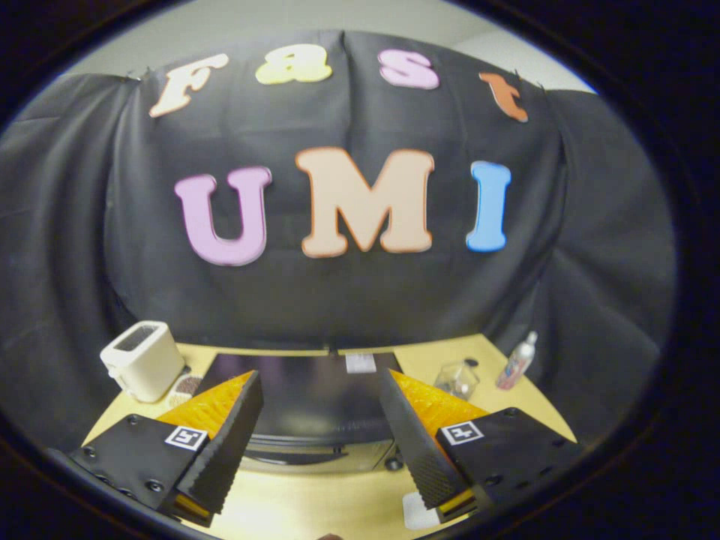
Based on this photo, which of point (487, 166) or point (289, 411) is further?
point (487, 166)

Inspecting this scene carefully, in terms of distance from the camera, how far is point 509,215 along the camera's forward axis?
2.260ft

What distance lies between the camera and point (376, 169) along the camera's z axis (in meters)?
0.592

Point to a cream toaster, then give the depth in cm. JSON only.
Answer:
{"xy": [142, 360], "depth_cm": 34.6}

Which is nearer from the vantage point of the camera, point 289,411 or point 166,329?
point 289,411

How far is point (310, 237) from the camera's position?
0.625m

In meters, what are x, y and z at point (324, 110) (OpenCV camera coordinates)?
(-0.073, -0.492, 0.522)

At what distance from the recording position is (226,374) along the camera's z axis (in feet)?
1.012

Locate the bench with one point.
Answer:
(303, 502)

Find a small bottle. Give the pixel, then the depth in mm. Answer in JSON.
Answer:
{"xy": [517, 362], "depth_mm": 486}

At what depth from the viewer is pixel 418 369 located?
649 mm

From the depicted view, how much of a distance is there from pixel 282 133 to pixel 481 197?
1.965ft

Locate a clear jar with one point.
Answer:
(457, 381)

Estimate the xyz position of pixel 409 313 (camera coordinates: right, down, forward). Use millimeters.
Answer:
(158, 154, 744)

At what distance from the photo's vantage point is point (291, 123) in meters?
0.522

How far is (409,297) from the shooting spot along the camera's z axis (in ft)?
2.378

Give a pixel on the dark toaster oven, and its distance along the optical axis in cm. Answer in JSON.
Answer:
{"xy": [318, 405], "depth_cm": 27.5}

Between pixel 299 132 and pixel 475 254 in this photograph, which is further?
pixel 475 254

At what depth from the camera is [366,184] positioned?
600 mm

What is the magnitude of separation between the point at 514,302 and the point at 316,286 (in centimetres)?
74.3

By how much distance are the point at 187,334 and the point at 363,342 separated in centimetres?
60.7

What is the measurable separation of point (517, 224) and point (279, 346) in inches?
36.23
